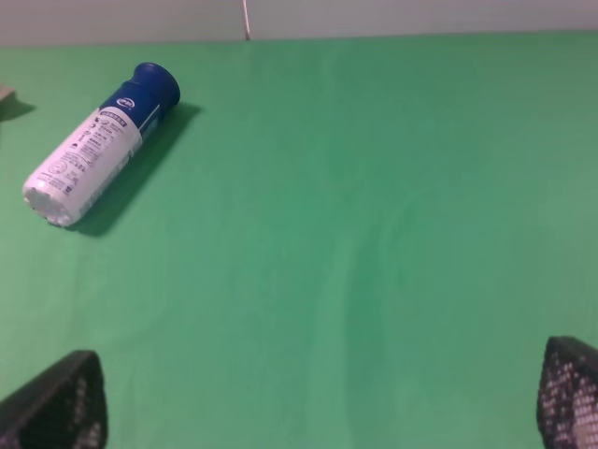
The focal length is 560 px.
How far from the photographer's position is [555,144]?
0.51m

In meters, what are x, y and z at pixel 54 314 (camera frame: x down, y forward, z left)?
(0.062, 0.409, 0.175)

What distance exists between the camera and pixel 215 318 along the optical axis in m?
0.40

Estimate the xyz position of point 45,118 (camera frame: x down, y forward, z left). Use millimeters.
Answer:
(-109, 562, 249)

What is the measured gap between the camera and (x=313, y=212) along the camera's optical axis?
1.530 ft

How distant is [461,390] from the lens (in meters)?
0.36

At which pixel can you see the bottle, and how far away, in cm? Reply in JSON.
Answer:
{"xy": [98, 141], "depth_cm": 46.3}

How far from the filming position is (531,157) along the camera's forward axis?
0.50m

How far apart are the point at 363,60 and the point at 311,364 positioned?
366 mm

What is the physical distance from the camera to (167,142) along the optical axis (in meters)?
0.53

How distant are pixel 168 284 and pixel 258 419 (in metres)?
0.13

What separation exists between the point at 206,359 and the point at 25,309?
5.65 inches

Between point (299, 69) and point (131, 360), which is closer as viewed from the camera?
point (131, 360)

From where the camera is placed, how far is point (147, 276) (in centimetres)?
42.9

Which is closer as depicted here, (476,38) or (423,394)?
(423,394)

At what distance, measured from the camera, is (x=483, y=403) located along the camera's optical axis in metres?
0.35

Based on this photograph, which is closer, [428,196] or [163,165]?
[428,196]

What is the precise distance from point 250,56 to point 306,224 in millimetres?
258
